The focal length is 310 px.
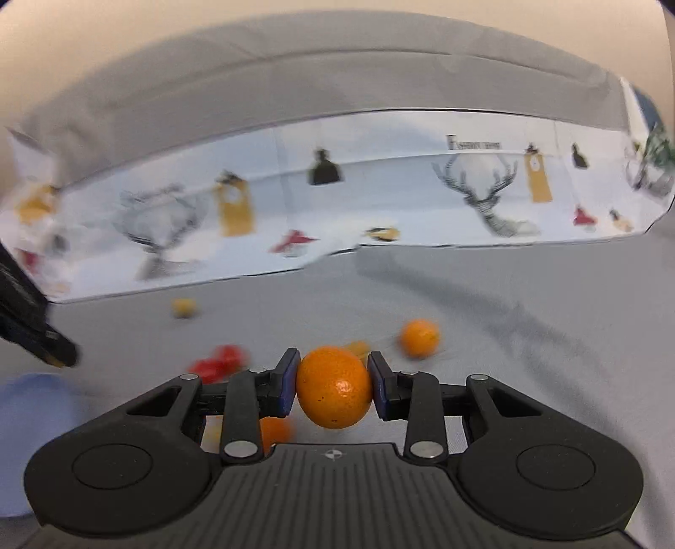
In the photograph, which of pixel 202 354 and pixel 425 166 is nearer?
pixel 202 354

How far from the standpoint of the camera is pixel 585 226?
1.632 ft

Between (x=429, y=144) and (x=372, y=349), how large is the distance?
1.296 ft

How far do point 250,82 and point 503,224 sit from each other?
0.51m

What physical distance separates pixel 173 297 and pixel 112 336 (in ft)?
0.35

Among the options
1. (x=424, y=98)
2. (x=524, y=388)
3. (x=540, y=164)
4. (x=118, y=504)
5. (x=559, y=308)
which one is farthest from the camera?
(x=540, y=164)

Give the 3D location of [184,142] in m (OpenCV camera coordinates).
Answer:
(-0.265, -0.249, 0.471)

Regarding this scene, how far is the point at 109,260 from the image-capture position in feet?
1.65

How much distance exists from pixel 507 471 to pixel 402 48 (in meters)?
0.62

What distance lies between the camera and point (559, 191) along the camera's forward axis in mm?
531

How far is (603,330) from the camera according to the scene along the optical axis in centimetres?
26.6

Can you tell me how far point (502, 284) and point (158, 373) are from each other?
16.32 inches

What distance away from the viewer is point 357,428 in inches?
8.89

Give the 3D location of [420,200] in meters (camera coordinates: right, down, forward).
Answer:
(0.151, -0.149, 0.537)

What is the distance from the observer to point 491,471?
4.7 centimetres

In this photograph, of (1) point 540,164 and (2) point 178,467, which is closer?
(2) point 178,467

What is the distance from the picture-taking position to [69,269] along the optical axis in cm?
48.7

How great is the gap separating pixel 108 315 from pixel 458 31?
2.626 feet

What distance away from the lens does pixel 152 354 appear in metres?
0.31

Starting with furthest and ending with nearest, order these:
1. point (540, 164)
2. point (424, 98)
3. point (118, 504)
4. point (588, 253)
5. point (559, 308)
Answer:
point (540, 164)
point (424, 98)
point (588, 253)
point (559, 308)
point (118, 504)

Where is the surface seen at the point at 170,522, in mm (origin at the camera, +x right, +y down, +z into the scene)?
(-26, 37, 34)

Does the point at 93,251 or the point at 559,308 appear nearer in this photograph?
the point at 559,308

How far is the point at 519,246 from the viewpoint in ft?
1.47
